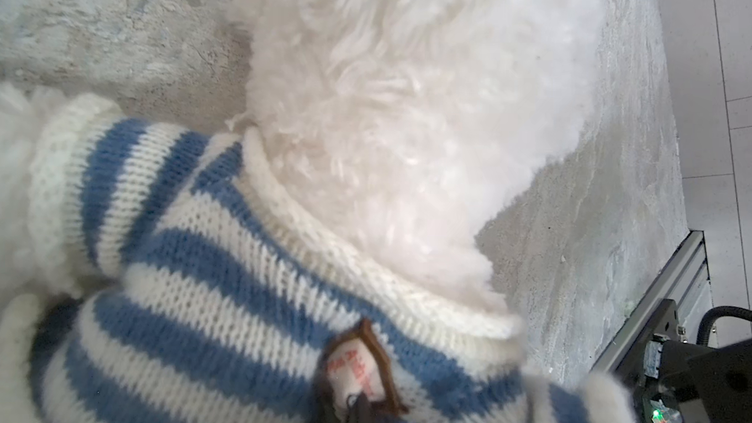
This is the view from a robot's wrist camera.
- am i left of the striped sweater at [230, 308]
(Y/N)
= N.
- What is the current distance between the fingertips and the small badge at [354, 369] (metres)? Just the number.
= 0.021
